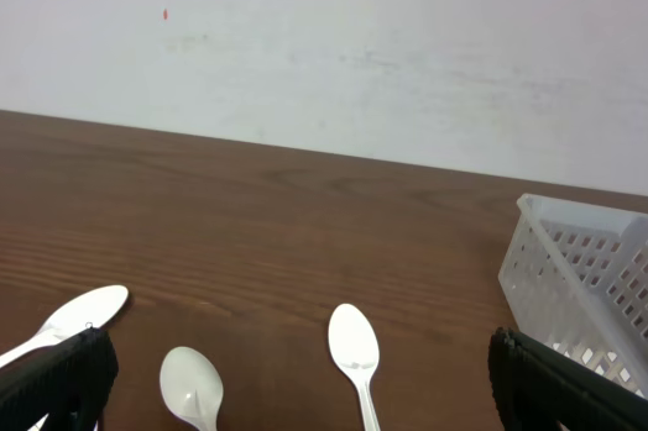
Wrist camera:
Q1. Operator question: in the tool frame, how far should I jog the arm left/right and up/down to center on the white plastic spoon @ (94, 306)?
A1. Left: 15.0 cm and down: 12.2 cm

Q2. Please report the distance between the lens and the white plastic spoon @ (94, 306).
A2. Roughly 29.5 cm

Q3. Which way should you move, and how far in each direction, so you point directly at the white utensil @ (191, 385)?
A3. Left: 6.8 cm and down: 14.4 cm

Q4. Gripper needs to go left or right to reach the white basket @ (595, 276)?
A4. Right

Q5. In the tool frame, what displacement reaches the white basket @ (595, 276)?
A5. Right: 28.4 cm, down: 15.2 cm and forward: 24.3 cm

